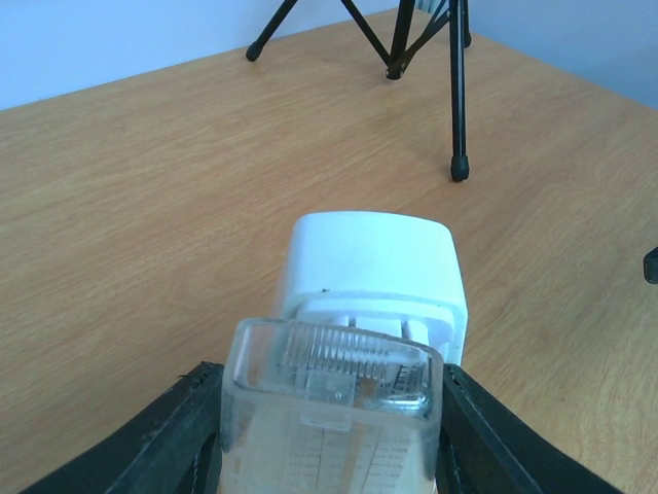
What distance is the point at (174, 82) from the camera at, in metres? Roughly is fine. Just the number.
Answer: 0.52
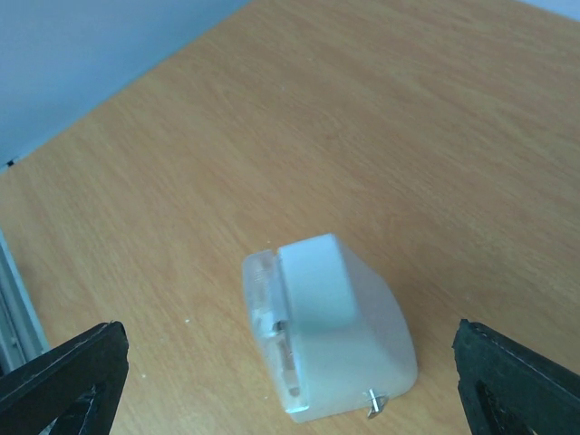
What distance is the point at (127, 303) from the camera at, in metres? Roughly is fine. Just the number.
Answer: 0.37
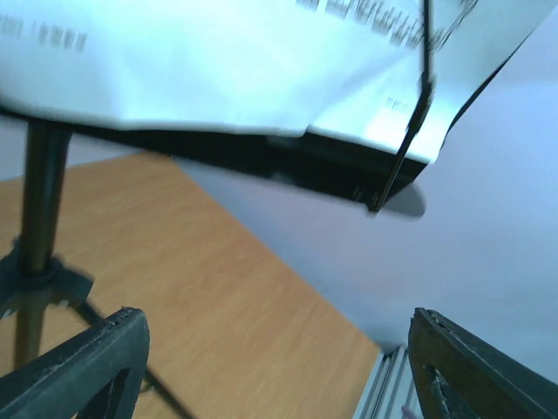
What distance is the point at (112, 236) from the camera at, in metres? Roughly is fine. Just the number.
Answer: 0.61
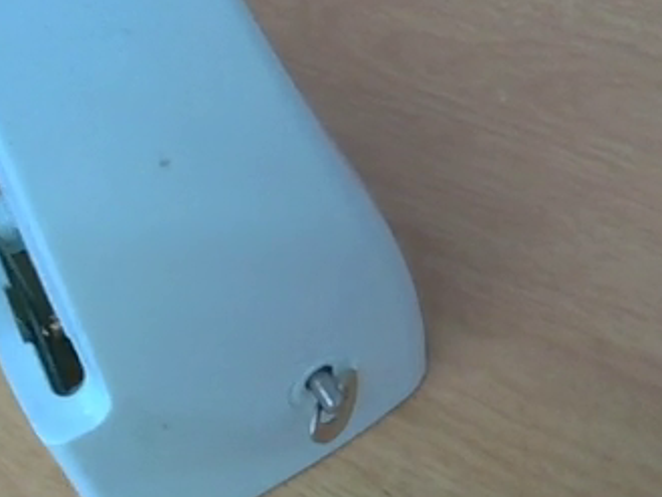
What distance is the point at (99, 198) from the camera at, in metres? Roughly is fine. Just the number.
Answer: 0.14
